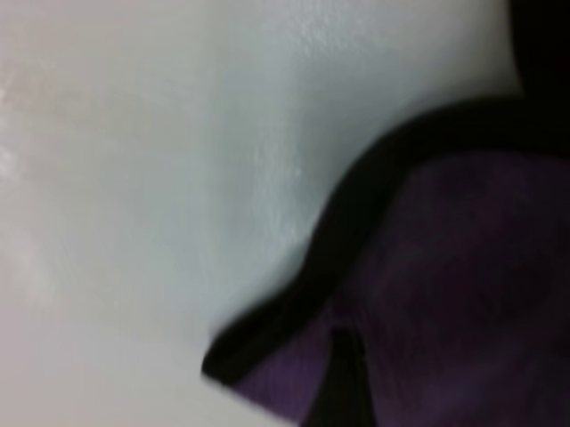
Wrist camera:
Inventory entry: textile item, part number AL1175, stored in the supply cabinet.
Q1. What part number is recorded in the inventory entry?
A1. AL1175

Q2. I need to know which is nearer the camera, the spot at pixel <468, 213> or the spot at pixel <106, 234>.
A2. The spot at pixel <468, 213> is closest.

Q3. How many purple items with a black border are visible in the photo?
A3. One

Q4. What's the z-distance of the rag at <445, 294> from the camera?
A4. 15 cm.

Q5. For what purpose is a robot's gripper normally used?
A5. It is normally used to grasp and move objects.

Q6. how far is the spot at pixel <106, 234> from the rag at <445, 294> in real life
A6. Best guess: 10 cm.

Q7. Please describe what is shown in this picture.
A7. The picture is a blurry close-up of a dark purple, fabric-like item with a black border, resting on a pale, slightly shiny surface.

